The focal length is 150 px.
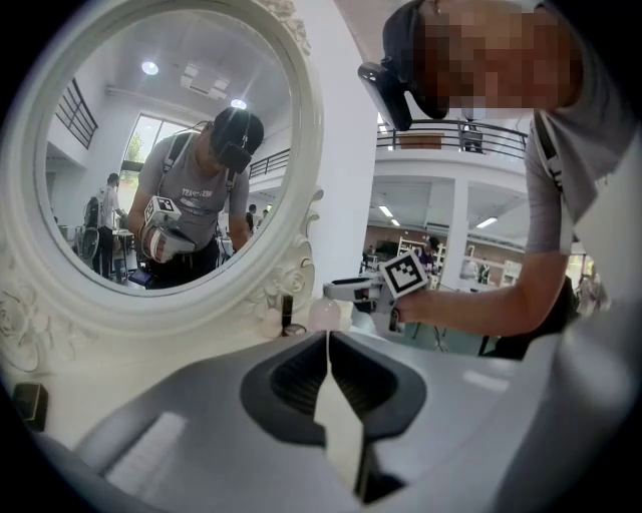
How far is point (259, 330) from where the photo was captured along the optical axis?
1.017 feet

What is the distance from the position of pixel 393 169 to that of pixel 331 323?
2696 mm

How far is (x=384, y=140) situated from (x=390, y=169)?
0.78 metres

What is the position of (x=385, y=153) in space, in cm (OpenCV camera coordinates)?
(102.3, -173.6, 210.4)

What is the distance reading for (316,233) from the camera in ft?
1.47

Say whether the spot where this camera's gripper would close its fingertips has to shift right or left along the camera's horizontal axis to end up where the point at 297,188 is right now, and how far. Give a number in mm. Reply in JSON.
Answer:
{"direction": "left", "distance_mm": 66}

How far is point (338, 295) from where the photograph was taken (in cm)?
30.6

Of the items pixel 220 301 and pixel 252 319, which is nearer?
pixel 220 301

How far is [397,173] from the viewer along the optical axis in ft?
7.02

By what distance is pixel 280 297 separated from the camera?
33.3 centimetres

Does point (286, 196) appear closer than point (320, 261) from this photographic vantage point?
Yes

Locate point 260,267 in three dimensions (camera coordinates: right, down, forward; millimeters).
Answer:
(-117, 15, 269)

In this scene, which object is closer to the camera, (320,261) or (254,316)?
(254,316)

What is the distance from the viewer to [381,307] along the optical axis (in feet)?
0.84

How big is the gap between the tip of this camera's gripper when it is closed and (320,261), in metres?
0.39

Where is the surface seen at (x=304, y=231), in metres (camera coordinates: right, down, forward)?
(-0.046, -0.065, 0.359)

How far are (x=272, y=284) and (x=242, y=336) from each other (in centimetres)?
13.8

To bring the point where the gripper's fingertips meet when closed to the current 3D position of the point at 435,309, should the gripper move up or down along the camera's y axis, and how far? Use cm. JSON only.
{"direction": "down", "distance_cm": 4.5}

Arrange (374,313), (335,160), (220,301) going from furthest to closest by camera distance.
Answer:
(335,160) → (374,313) → (220,301)

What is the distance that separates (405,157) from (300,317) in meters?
2.75

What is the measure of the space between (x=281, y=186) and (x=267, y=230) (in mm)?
102

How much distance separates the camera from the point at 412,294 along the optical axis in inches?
10.04

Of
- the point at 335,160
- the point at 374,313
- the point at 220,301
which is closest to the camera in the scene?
the point at 220,301

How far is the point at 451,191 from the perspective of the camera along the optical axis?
6.468ft

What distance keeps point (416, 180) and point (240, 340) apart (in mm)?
3005

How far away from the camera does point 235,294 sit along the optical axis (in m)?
0.23

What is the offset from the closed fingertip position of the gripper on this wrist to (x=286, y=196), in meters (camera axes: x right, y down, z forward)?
(-0.088, -0.188, 0.199)
